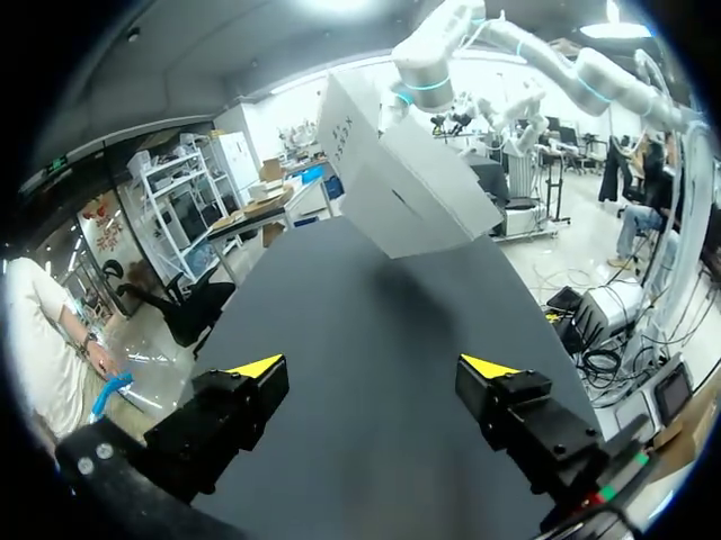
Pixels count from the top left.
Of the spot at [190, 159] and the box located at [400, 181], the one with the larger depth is the spot at [190, 159].
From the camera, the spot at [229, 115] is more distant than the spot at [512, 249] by 137 centimetres.
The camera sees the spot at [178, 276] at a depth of 137 centimetres.
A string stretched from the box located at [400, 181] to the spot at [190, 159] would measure 363 centimetres.
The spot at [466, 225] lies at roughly 22 centimetres from the camera.
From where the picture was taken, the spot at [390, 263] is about 53 centimetres away.
